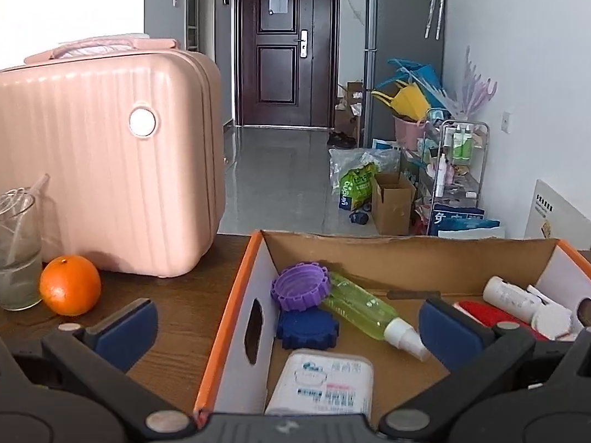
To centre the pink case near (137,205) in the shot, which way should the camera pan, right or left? left
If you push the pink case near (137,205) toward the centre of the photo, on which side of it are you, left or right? left
